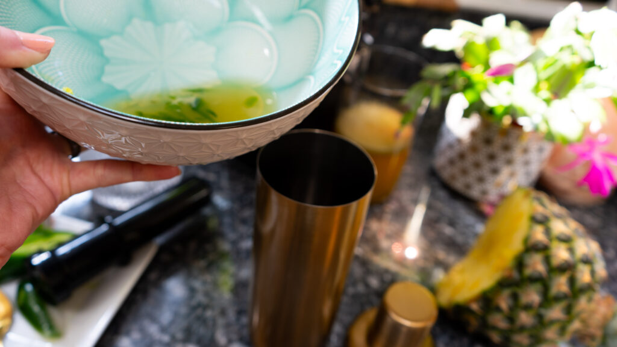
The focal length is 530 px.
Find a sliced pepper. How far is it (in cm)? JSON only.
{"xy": [35, 311], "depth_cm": 44.1}
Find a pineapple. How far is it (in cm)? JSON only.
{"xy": [525, 275], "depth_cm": 44.5}
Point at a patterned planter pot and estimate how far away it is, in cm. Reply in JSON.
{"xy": [487, 158], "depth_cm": 58.1}
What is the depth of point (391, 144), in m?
0.55
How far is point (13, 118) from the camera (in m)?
0.40
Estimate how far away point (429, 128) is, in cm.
76.4
